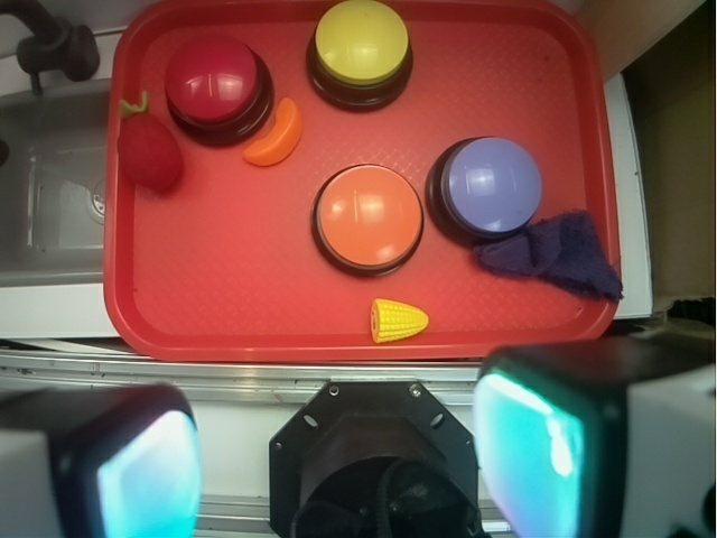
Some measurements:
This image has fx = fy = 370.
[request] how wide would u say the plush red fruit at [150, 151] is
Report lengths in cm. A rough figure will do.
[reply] roughly 4 cm
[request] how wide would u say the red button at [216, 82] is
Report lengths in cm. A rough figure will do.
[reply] roughly 7 cm
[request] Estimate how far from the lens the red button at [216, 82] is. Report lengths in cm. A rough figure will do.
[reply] roughly 26 cm
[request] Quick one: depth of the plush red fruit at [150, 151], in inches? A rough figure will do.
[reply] roughly 10 in
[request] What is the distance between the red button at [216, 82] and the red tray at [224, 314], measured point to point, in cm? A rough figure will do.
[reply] roughly 17 cm
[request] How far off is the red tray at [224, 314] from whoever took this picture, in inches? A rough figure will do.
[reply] roughly 11 in
